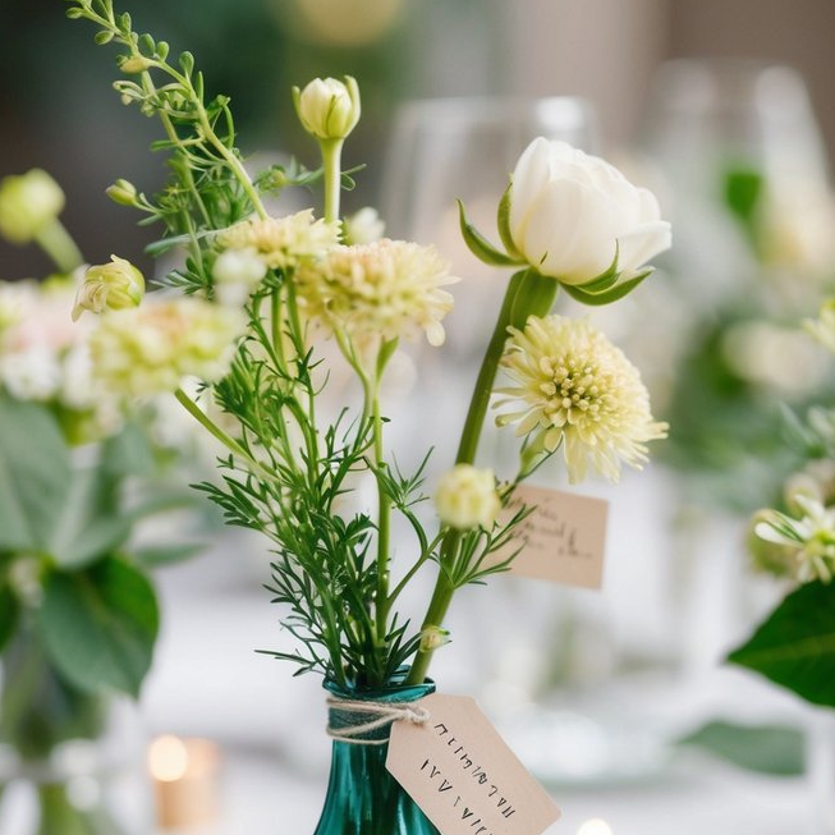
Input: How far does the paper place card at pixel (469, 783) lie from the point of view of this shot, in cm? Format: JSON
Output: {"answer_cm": 80.5}
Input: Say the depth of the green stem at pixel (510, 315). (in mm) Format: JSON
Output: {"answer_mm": 794}
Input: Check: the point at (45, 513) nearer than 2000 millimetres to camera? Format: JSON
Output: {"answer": true}
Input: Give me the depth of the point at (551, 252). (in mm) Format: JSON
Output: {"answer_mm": 774}
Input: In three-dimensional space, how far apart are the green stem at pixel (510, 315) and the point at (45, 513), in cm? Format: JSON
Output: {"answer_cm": 23.9}
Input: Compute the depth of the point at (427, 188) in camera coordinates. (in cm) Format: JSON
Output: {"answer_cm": 114.1}
